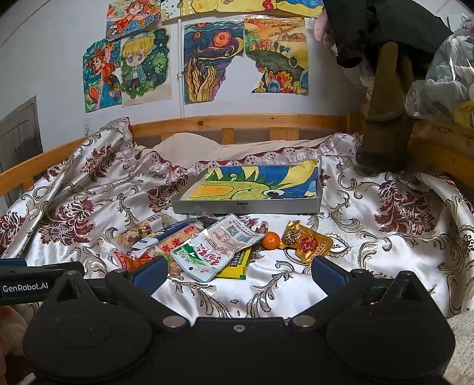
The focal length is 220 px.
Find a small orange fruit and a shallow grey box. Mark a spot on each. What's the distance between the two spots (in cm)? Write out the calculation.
Small orange fruit: at (270, 240), depth ≈ 38.2 cm
Shallow grey box: at (245, 207), depth ≈ 46.0 cm
Gap in the image plane ≈ 7.0 cm
Depth gap = 46.0 - 38.2 = 7.8 cm
Total distance = √(gap in the image plane² + depth gap²) = √(7.0² + 7.8²) = 10.5 cm
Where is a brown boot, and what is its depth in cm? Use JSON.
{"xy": [385, 112], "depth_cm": 39.3}
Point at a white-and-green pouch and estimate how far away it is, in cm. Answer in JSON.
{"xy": [213, 248], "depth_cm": 37.2}
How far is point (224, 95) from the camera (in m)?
0.81
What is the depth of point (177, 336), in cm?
4.9
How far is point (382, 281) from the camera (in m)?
0.08
